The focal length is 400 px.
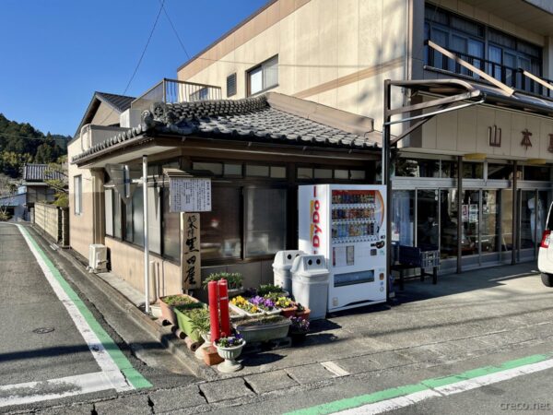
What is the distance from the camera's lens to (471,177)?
11.4m

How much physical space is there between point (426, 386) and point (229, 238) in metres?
4.07

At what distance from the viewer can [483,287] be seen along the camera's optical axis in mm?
9266

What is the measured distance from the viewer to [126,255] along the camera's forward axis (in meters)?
9.91

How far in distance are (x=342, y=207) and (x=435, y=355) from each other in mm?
2766

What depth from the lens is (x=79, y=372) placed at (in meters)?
4.84

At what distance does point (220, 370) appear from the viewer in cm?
475

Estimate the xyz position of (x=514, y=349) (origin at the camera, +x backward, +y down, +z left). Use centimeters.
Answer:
(-560, 197, -331)

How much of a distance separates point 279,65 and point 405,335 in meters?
9.44

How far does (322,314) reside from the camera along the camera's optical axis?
6.68m

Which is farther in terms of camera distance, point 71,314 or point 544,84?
point 544,84

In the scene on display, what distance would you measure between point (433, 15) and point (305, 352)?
8.41m

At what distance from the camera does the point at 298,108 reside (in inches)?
422

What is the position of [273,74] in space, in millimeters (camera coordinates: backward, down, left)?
(-13297, -4394, 106)

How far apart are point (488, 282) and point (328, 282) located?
5.28 m

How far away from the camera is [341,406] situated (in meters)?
3.98

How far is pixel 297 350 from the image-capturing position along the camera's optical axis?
540 centimetres

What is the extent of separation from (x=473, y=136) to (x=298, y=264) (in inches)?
250

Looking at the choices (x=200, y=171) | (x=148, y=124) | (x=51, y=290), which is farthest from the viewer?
(x=51, y=290)

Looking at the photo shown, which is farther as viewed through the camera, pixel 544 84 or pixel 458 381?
pixel 544 84

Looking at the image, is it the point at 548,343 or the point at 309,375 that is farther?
the point at 548,343

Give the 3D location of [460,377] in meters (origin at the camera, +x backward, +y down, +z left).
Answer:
(-4.67, 1.97, -2.13)

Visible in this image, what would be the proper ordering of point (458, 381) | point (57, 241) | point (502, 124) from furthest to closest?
point (57, 241) > point (502, 124) > point (458, 381)
